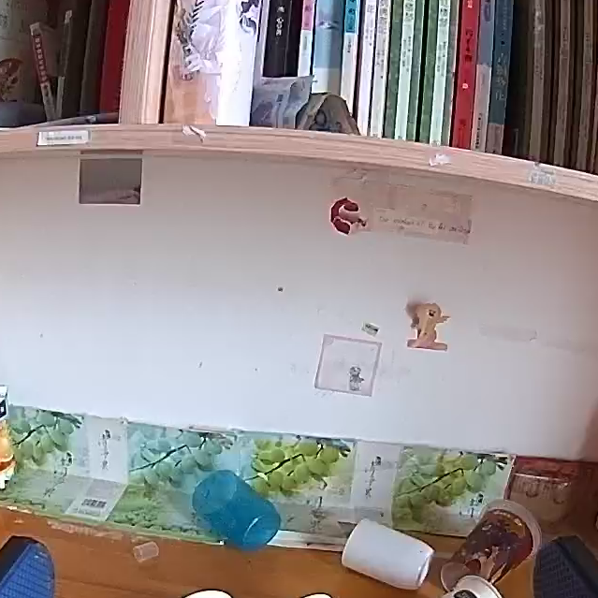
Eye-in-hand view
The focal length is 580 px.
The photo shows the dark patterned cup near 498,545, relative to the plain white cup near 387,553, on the right.
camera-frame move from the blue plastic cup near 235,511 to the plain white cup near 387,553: 18.3 centimetres to the right, 3.9 centimetres down and 6.0 centimetres back
